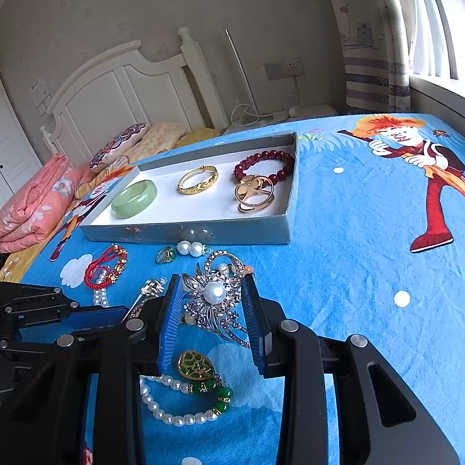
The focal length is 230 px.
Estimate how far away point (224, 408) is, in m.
0.10
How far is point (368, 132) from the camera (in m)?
0.28
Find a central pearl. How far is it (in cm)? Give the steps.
Location: (214, 291)
Edge pixels: (206, 301), (222, 284)
Span in pixels = sqrt((222 - 206)**2 + (301 - 284)**2) = 23 px
True span ~ 1.2 cm
Distance from the camera = focal length * true span / span in pixels = 230 * 1.2 / 23 = 12.0 cm
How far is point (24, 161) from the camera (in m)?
1.68
